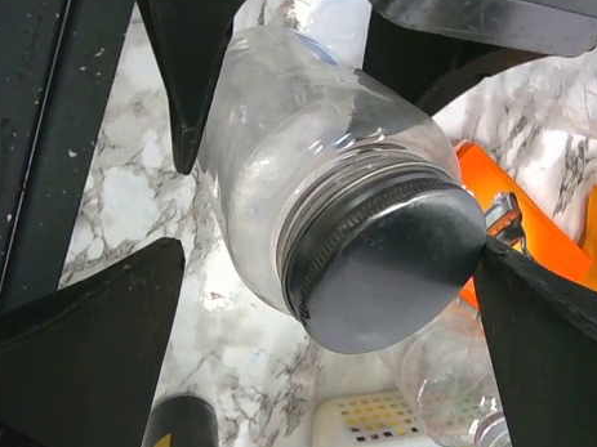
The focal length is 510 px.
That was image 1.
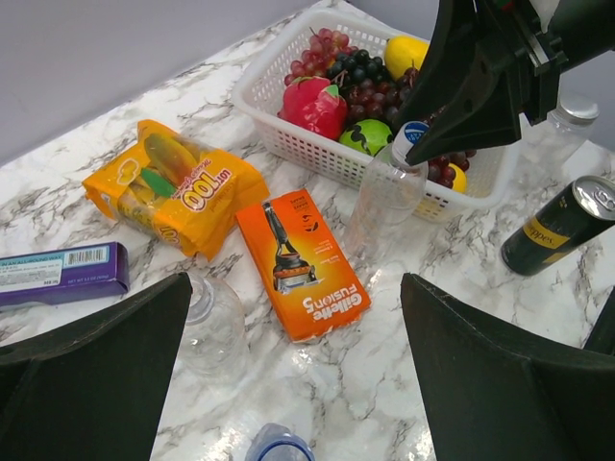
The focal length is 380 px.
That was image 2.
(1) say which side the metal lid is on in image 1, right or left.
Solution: right
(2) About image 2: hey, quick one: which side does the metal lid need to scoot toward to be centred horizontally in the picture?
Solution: left
